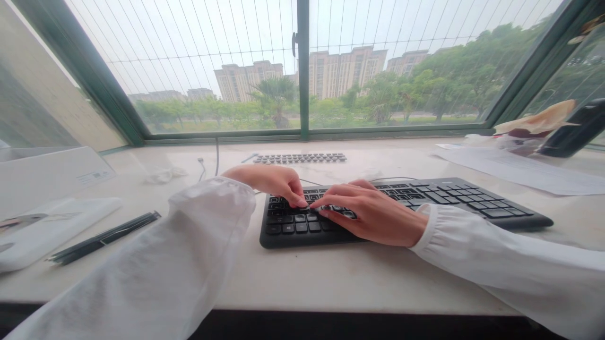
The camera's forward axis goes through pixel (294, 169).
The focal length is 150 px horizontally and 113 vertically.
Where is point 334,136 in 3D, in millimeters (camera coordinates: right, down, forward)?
(209, -232, 774)

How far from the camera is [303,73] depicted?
0.573 meters

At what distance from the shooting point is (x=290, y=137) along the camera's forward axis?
77.9 cm

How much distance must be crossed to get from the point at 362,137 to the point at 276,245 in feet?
2.601

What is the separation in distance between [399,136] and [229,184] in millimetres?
928

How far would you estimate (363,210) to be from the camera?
0.181m

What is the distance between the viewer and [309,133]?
0.758 meters

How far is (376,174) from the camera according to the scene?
0.332 m

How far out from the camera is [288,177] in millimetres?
247

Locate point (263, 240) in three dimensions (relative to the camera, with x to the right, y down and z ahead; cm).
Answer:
(-4.3, 12.8, 20.0)

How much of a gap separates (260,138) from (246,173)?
0.744 m

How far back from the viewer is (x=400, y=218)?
170 mm

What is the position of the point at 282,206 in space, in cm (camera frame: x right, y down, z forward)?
(-2.1, 8.7, 26.2)

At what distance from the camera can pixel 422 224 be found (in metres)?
0.167

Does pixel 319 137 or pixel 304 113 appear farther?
pixel 319 137

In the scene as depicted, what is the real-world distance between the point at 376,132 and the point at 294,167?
588mm

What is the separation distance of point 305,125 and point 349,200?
618 mm

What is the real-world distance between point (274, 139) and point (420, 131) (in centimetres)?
78.3

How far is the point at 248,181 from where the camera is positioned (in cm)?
18.8
